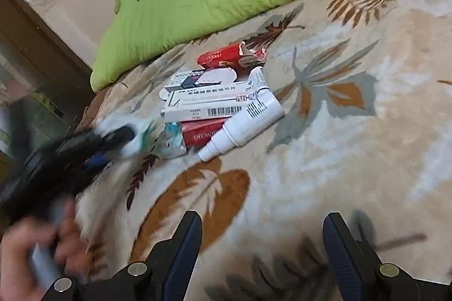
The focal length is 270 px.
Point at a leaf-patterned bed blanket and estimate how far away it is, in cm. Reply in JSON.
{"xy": [397, 108], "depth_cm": 20.0}
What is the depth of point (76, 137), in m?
0.201
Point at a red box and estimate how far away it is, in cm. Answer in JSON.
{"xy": [204, 132], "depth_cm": 28.6}
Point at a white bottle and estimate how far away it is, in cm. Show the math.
Location: (245, 126)
Opposite edges: (199, 159), (276, 99)
Span in the image = √((276 - 199)² + (159 - 99)²) = 98 px
True span ≈ 10.2 cm
Distance from the camera = focal length · true span / span in the image = 270 · 10.2 / 98 = 28.1 cm
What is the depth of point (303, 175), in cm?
21.2
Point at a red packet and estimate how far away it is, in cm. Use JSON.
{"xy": [230, 56], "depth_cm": 32.1}
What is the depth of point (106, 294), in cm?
6.5
